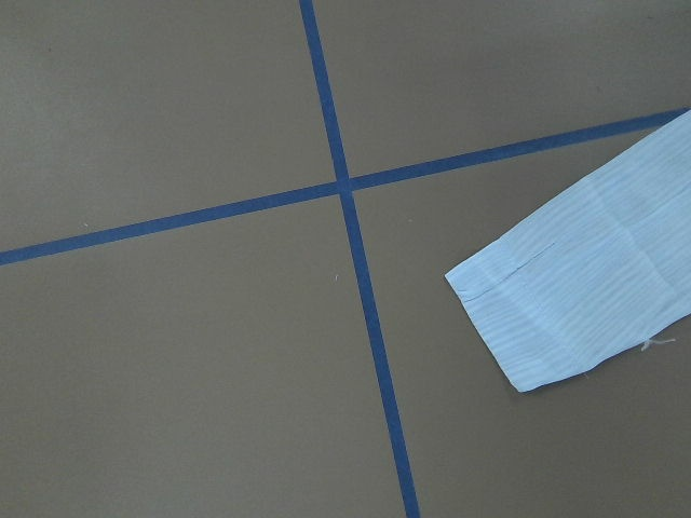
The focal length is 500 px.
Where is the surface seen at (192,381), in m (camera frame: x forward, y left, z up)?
(0.378, 0.115, -0.090)

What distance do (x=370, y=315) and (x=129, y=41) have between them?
289 mm

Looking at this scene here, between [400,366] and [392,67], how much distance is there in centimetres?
22.9

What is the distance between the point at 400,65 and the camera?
39.0cm

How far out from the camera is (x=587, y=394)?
14.48 inches

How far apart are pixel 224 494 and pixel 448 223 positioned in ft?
0.860

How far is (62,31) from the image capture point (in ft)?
1.315

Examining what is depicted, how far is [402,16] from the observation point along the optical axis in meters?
0.393

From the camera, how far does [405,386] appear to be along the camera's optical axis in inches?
14.66

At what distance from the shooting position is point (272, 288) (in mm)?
381

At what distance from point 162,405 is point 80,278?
116 millimetres

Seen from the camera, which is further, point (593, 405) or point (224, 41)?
point (224, 41)

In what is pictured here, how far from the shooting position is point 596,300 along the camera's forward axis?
36.9cm

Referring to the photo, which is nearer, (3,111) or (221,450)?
(221,450)

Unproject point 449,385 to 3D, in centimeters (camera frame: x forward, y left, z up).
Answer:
(37.1, -7.7, -9.2)

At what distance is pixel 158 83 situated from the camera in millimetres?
395

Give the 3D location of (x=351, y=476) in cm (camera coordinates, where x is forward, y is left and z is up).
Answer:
(36.9, -0.4, -15.8)

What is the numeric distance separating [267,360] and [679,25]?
1.339ft

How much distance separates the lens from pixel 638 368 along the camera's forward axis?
0.368 meters

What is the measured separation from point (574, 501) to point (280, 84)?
38.1 centimetres

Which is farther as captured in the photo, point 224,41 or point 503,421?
point 224,41
